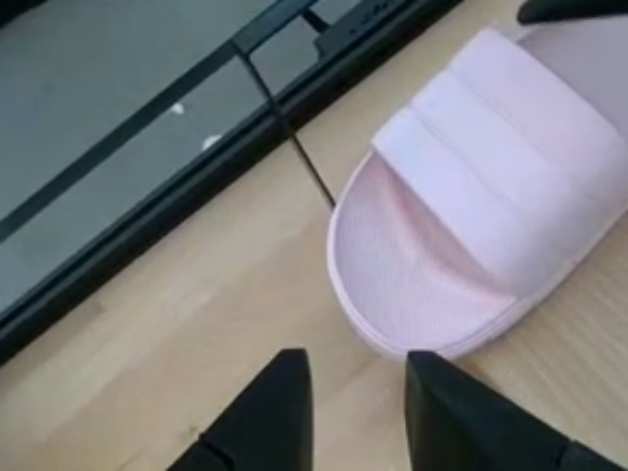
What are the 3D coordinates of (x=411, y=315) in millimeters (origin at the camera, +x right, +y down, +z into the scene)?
(40, 33, 292)

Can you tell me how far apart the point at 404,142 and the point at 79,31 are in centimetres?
211.0

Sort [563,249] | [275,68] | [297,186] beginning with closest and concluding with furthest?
[563,249]
[297,186]
[275,68]

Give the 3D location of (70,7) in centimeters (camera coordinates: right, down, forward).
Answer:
(-78.6, -73.5, 226.3)

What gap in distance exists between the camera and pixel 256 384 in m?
0.091

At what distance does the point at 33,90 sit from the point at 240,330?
1.959 m

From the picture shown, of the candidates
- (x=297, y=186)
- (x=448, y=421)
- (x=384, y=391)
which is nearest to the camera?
(x=448, y=421)

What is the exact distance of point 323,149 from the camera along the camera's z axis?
17.44 inches

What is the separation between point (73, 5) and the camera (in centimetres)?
226.5

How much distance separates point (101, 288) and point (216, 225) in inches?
3.40

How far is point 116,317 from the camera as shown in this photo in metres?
0.435

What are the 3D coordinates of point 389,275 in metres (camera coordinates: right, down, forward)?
(0.032, 0.017, 0.302)

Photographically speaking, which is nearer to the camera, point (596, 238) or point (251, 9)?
point (596, 238)

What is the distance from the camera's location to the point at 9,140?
2.033 metres

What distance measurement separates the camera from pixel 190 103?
5.991ft

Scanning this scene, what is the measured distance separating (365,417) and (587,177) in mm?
162

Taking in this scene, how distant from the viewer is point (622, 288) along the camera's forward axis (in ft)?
0.982

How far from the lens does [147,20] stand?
207.8 cm

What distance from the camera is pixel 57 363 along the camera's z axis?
1.418ft

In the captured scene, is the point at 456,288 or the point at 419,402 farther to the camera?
the point at 456,288

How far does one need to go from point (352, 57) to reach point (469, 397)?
385 millimetres

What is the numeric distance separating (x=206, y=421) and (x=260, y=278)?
0.088 meters
